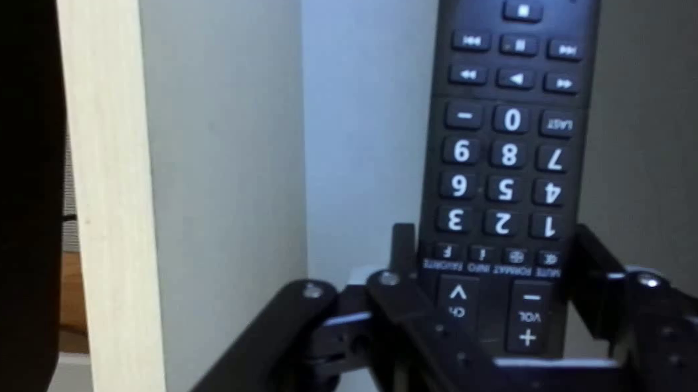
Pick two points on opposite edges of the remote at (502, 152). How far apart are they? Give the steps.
True size: about 4.9 cm
Endpoints: (427, 145), (581, 161)
Size in the image = sqrt((581 - 427)^2 + (161 - 145)^2) = 155 px
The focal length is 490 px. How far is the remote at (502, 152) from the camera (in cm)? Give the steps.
Depth = focal length * true size / size in the image = 490 * 4.9 / 155 = 15.5 cm
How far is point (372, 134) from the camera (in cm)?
33.4
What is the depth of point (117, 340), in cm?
17.2
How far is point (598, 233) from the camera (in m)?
0.334
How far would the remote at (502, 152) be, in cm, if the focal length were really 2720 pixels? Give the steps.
Depth = focal length * true size / size in the image = 2720 * 4.9 / 155 = 86.0 cm
